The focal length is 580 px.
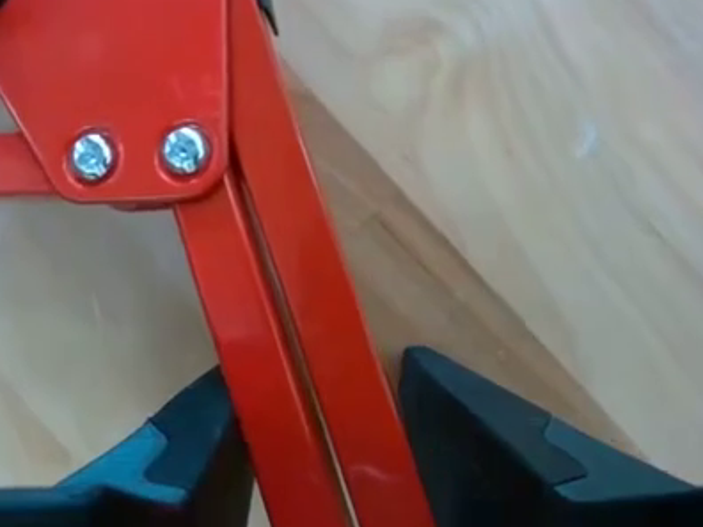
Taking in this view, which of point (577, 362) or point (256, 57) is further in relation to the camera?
point (577, 362)

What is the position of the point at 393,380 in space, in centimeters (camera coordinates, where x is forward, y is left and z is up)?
(11.1, -0.8, -2.2)

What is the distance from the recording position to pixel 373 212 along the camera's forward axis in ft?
0.356

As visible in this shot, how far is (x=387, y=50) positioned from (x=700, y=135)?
0.177 ft

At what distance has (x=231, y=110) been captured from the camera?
7.8cm

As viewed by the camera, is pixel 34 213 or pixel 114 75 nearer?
pixel 114 75

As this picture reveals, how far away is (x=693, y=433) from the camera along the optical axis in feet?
0.345

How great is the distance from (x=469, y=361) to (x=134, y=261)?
0.227ft

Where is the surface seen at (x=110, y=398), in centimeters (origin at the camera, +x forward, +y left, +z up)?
(11.8, 5.2, -2.9)

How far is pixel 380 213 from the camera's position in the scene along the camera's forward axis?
0.355 ft

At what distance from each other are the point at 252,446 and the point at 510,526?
35mm

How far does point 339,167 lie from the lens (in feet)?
0.356

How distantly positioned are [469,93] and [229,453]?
7.3 centimetres

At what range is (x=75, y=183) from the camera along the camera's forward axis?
7.6 centimetres

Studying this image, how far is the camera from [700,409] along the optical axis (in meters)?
0.105

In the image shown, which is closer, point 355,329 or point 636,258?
point 355,329

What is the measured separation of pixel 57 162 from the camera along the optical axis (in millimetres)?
75

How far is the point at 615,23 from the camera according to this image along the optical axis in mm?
101

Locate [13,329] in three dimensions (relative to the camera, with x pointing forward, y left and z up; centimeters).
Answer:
(12.0, 7.5, -1.4)

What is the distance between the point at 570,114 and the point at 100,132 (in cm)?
7.7

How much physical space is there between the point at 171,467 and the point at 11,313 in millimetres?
82
